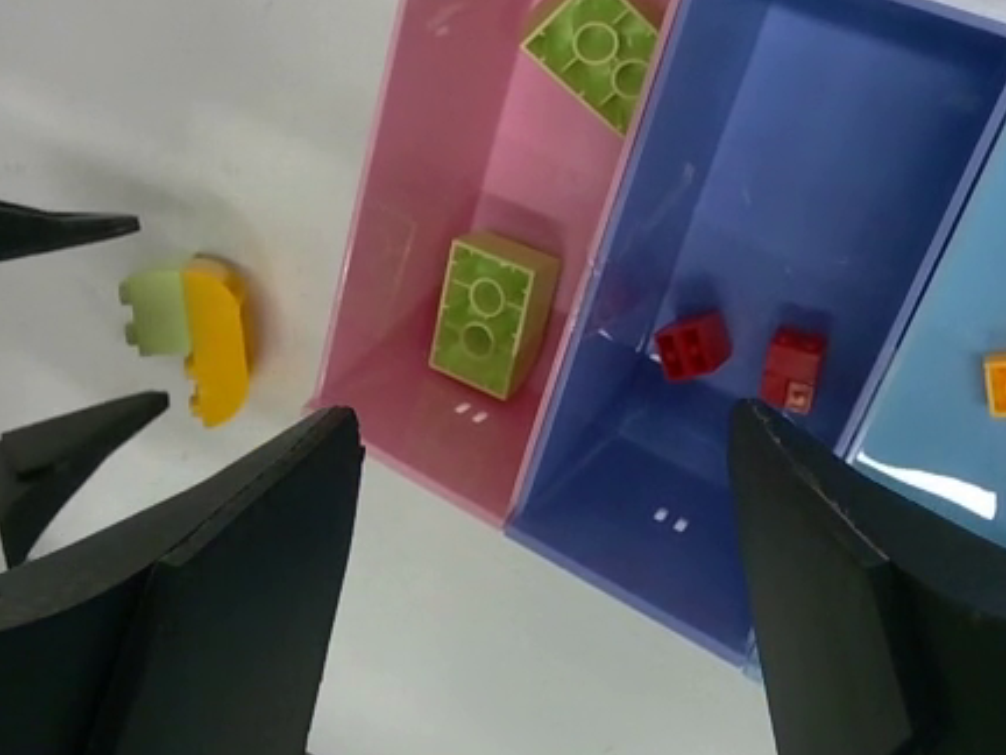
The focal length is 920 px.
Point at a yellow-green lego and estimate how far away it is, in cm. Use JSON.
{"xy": [501, 283], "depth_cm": 30.1}
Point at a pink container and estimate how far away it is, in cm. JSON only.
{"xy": [480, 145], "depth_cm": 30.8}
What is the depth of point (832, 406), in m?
0.284
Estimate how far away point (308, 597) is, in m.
0.121
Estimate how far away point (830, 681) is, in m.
0.091
